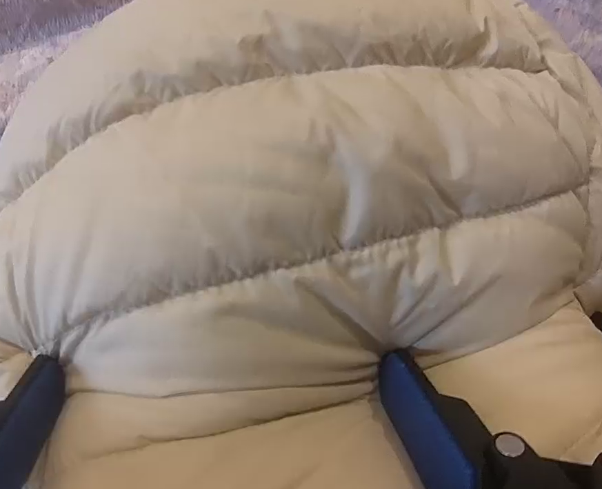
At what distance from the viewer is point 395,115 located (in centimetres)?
9.6

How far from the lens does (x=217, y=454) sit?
0.091 meters

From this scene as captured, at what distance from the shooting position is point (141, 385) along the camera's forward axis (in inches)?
3.64

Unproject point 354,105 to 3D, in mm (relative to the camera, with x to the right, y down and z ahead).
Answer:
(13, -32, 95)

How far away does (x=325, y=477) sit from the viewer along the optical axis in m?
0.090

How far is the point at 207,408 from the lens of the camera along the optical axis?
0.094 m

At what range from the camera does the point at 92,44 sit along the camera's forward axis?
0.327ft

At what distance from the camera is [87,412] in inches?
3.61

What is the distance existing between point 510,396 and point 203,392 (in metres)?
0.086

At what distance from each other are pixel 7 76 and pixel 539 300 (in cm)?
28.7

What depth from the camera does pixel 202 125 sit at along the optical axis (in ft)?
0.292

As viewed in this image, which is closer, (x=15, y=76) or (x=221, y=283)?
(x=221, y=283)

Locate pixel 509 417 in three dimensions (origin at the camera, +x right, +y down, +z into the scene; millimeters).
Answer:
(61, 47, 103)

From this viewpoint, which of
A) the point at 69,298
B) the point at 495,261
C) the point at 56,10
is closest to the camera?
the point at 69,298

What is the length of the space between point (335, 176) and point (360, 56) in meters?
0.036

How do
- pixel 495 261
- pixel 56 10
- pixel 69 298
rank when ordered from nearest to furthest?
pixel 69 298, pixel 495 261, pixel 56 10

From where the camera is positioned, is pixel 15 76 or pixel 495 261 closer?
pixel 495 261

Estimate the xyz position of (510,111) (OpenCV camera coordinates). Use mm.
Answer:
(62, -38, 108)

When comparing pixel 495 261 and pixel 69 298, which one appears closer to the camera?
pixel 69 298

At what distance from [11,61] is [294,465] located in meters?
0.262

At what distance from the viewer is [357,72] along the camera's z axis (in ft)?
0.328

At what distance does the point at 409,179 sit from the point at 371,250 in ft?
0.061

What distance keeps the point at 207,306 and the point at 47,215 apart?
4.5cm
